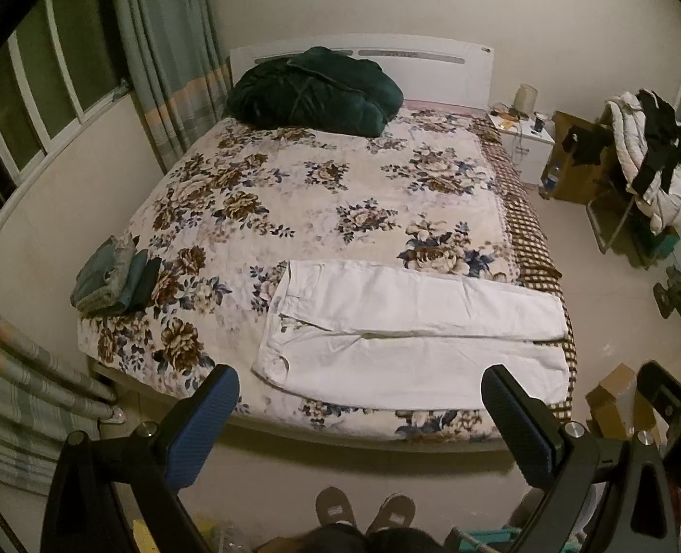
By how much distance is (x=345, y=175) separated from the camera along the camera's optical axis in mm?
1147

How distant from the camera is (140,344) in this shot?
2.618ft

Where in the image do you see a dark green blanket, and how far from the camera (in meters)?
[313,93], 1.302 meters

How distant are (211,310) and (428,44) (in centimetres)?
189.5

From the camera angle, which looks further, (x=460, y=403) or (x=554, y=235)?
(x=554, y=235)

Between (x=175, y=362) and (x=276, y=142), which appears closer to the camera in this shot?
(x=175, y=362)

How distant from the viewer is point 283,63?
133.7cm

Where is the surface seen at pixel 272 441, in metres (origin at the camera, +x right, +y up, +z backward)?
(-0.271, -0.631, -0.997)

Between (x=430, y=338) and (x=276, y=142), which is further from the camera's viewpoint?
(x=276, y=142)

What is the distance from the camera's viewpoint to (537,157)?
62.33 inches

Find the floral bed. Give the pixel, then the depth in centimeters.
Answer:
(308,194), 108.4 centimeters

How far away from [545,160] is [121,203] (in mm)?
2690

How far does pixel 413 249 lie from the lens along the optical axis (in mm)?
889

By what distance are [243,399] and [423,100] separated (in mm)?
1969

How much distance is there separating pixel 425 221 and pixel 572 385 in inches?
27.87

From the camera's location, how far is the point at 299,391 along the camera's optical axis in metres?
0.703

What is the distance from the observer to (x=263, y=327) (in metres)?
0.792

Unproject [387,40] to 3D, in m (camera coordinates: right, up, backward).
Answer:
(0.265, 1.491, -1.410)

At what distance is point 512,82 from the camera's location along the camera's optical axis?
1475 mm
